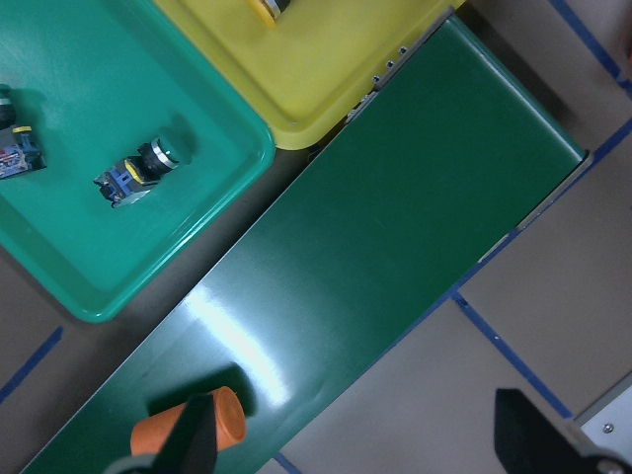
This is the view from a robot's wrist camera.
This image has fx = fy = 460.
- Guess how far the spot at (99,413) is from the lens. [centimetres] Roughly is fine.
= 39
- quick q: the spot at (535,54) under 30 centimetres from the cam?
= nope
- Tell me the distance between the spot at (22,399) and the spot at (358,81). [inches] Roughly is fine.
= 18
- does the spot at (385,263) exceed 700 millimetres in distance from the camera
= nope
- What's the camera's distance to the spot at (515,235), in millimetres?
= 432
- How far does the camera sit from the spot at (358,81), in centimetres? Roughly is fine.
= 38
